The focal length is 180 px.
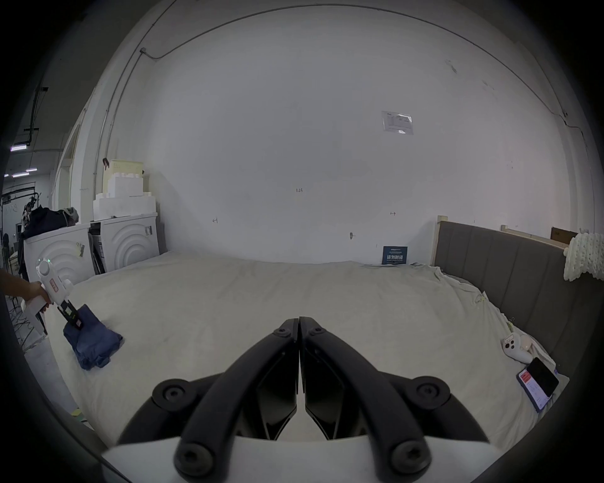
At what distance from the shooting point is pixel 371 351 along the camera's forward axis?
0.38 meters

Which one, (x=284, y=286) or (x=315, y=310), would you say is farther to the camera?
(x=284, y=286)

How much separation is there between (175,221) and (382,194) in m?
1.67

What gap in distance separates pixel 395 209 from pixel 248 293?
1.00 metres

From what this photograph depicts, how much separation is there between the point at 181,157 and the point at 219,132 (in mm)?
424

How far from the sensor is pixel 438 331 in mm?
392

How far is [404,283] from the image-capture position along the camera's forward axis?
74.6cm

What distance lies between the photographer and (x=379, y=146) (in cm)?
99.4

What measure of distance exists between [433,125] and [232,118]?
58.96 inches

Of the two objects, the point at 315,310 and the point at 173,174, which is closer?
the point at 315,310

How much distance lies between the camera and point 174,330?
1.346ft

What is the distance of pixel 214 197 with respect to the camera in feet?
4.00

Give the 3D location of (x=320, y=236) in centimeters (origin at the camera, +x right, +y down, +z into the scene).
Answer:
(11.5, -3.3, 116.2)

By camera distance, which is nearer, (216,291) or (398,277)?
(216,291)

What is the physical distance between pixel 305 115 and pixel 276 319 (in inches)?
47.62

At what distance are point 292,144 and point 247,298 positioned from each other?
0.98 metres

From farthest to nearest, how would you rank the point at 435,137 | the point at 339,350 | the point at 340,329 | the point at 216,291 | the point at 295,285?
the point at 435,137 > the point at 295,285 > the point at 216,291 > the point at 340,329 > the point at 339,350

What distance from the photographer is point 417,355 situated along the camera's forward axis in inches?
13.09

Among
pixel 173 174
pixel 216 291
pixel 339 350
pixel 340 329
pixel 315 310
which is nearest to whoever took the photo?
pixel 339 350

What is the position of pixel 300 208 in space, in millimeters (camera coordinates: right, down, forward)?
(-12, -218, 1146)

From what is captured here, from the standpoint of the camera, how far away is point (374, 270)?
0.96 m

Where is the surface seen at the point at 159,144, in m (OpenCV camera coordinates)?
(-1.408, -0.956, 1.211)

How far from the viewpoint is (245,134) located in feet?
3.59
